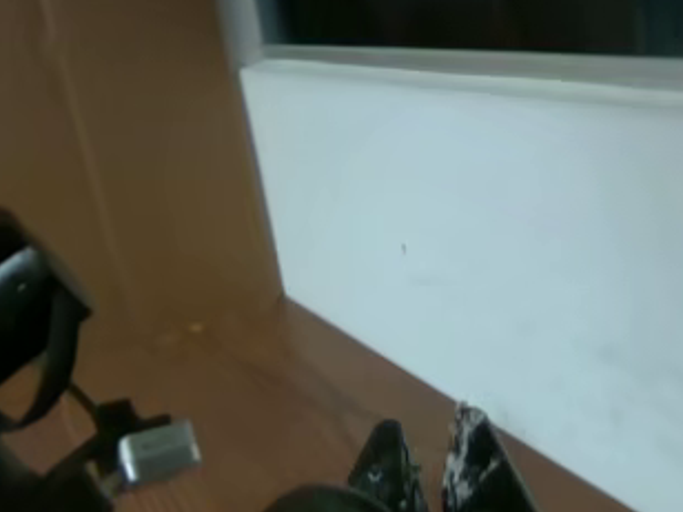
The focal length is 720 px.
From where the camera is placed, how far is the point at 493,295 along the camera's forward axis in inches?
26.61

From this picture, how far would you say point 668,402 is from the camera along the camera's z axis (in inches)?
20.84

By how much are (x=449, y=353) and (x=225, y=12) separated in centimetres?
54.5

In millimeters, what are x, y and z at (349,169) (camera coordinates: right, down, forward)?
(11, -101, 837)

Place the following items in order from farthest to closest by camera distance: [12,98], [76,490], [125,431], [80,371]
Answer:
[80,371] > [12,98] > [125,431] > [76,490]

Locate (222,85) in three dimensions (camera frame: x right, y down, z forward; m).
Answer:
(-0.159, -0.233, 0.989)

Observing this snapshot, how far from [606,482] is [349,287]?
417mm

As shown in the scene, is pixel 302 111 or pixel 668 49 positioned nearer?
pixel 668 49

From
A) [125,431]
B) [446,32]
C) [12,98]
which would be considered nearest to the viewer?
[125,431]

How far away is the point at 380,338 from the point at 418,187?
0.824 ft

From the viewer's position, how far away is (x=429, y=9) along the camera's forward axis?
0.71 m

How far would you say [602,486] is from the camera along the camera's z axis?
0.63 metres

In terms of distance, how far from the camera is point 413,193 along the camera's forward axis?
738 millimetres

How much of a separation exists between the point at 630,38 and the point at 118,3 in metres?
0.64

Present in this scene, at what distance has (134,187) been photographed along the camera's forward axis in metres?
0.97

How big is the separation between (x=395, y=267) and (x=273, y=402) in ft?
0.72

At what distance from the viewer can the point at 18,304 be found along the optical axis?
345mm

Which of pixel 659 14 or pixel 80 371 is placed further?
pixel 80 371

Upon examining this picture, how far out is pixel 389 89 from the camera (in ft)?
2.36

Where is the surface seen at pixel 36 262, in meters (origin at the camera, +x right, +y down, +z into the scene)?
(-0.140, 0.003, 0.348)

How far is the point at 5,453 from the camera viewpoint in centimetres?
35.3

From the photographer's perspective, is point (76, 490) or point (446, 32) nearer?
point (76, 490)

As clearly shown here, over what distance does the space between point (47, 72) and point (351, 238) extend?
41.5cm
